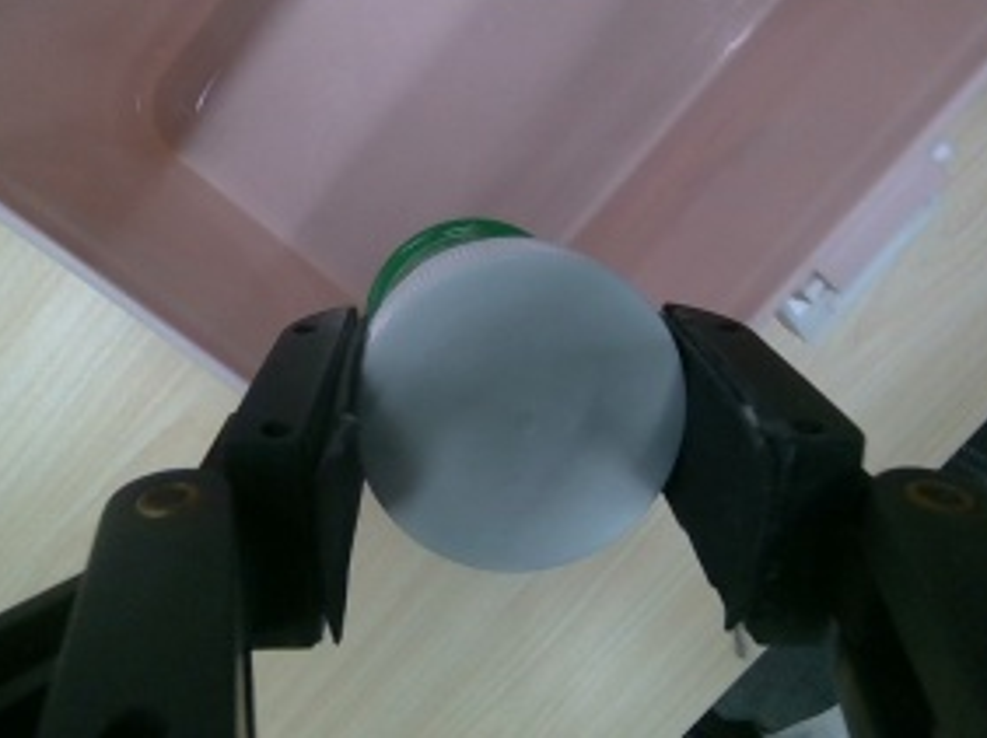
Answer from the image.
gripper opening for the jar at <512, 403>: 4.0 centimetres
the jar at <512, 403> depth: 9.1 centimetres
